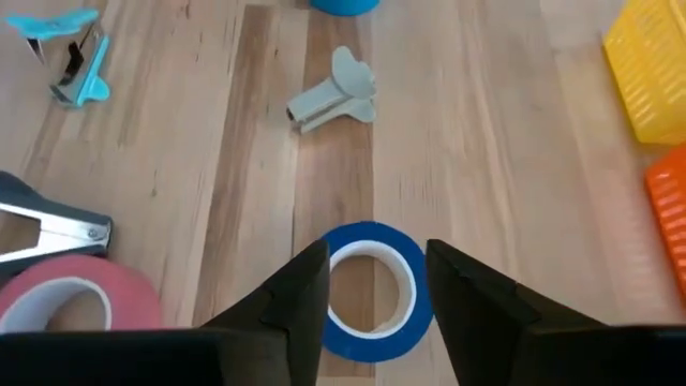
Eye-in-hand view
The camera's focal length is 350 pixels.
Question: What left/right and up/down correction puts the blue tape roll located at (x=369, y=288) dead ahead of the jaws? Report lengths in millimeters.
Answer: Left: 1 mm and down: 53 mm

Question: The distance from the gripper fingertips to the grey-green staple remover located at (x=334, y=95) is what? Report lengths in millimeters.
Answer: About 113 mm

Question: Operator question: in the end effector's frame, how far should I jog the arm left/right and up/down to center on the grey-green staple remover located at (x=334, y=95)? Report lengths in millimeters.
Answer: Left: 20 mm and up: 39 mm

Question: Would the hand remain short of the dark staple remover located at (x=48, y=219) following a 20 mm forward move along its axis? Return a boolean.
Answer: True

